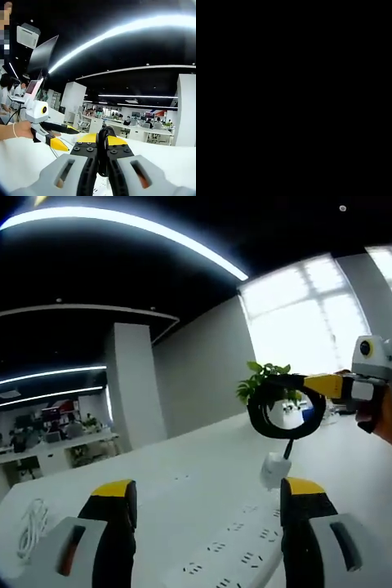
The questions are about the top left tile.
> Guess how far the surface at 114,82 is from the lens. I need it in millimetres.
It's roughly 4239 millimetres from the lens.
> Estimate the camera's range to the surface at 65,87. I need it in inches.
Roughly 204.6 inches from the viewpoint.
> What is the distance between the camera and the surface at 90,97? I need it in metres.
5.357 metres or so.
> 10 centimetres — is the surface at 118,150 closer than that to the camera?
yes
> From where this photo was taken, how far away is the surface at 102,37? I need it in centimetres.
The camera is 161.5 centimetres from the surface at 102,37.
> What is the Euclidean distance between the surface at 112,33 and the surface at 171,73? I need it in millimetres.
They're about 2324 millimetres apart.
